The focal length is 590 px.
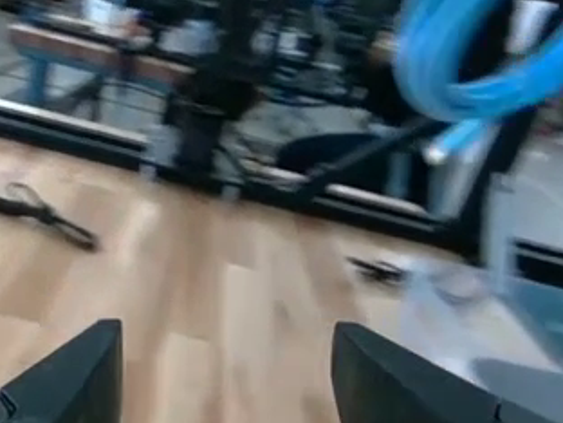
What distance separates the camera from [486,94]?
35.1cm

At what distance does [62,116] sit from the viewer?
818mm

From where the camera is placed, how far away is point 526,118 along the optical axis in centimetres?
76.5

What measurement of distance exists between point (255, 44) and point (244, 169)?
0.158m

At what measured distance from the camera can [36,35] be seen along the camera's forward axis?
172.8 centimetres

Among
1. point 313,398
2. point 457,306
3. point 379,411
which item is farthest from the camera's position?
point 457,306

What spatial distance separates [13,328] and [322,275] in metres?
0.333

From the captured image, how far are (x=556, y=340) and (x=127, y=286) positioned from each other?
16.20 inches

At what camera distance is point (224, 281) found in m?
0.535

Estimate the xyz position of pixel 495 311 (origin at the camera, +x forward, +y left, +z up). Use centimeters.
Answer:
(66.6, -22.3, -10.8)

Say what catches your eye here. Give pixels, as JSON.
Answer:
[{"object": "coil", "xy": [504, 15]}]

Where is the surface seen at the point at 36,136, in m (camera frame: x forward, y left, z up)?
(0.730, 0.319, 0.099)

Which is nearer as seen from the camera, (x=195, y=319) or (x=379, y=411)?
(x=379, y=411)

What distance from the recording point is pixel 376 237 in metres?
0.787

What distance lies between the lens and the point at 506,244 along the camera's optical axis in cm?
75.4

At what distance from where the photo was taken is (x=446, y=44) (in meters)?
0.303

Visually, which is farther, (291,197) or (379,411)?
(291,197)

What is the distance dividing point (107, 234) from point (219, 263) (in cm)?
11.3
